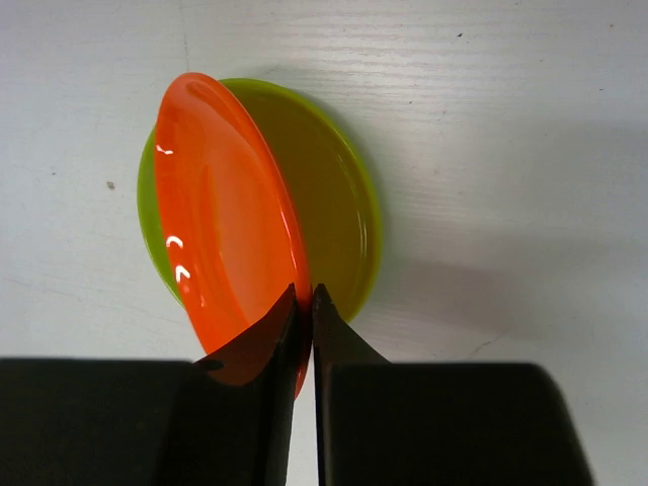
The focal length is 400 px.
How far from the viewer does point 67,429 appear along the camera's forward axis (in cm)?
3.0

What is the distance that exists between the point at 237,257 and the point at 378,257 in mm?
72

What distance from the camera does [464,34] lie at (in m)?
0.164

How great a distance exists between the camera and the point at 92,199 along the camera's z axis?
0.914ft

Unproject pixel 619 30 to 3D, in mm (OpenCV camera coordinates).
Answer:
(109, -81, 145)

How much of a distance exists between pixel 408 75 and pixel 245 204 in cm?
9.5

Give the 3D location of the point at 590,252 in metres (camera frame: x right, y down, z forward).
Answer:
(0.116, 0.002, 0.171)

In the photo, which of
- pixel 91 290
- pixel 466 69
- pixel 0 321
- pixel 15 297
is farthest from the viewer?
pixel 0 321

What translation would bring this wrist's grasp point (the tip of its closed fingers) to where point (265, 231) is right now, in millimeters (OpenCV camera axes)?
(-21, -25, 36)

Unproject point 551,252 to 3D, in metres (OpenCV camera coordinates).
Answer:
(0.102, 0.002, 0.177)

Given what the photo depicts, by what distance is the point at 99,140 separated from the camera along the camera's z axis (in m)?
0.259

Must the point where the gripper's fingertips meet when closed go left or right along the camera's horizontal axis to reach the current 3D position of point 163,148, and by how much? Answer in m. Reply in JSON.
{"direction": "left", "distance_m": 0.077}

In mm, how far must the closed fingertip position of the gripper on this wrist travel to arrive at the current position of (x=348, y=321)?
66

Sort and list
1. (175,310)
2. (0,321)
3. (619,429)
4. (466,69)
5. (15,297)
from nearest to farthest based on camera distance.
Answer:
1. (466,69)
2. (619,429)
3. (175,310)
4. (15,297)
5. (0,321)

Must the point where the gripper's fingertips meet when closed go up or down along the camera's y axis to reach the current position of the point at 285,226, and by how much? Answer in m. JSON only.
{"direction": "up", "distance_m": 0.025}

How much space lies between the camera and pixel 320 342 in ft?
0.299

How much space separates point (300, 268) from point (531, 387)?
109 mm

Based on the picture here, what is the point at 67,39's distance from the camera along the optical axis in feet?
0.800

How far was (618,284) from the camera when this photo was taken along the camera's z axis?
171mm

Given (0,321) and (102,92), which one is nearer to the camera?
(102,92)

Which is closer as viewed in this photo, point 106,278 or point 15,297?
point 106,278

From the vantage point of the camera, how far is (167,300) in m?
0.280

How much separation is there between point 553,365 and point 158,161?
0.740ft

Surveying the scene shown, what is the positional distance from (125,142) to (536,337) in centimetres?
26.2

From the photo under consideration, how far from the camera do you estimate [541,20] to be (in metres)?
0.153

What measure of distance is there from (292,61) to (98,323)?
260 millimetres
